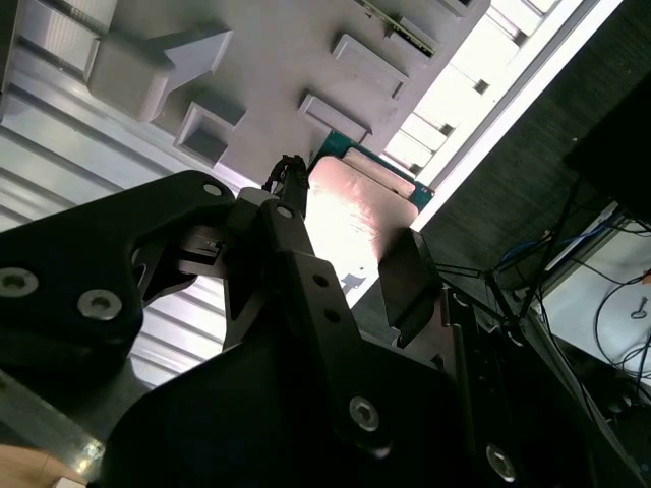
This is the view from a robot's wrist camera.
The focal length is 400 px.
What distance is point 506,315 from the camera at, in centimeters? 108.5 centimeters.
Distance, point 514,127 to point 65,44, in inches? 44.8 inches.
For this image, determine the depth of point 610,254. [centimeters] 118.6 centimeters.
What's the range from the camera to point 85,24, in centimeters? 29.1 centimeters.
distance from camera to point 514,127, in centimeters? 114.7 centimeters.
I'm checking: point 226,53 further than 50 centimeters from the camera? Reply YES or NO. NO.
